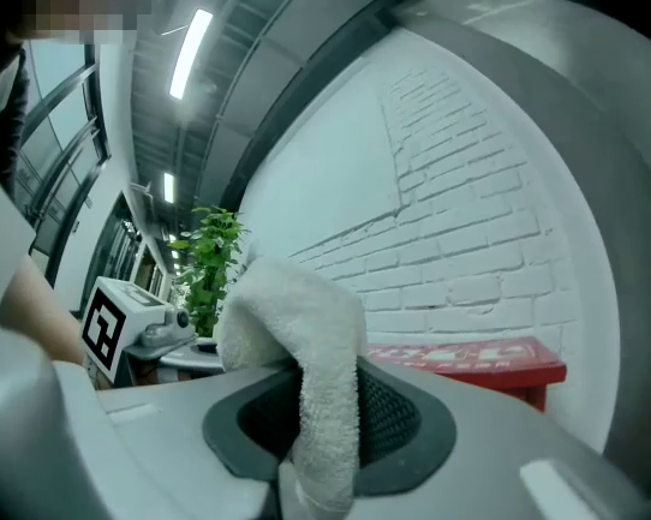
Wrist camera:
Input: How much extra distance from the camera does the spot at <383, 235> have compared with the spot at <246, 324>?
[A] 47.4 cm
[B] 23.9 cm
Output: A
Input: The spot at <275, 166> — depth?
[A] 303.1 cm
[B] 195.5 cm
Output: B
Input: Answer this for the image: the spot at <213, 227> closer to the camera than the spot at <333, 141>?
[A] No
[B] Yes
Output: A
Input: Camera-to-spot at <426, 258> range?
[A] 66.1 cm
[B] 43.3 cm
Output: B
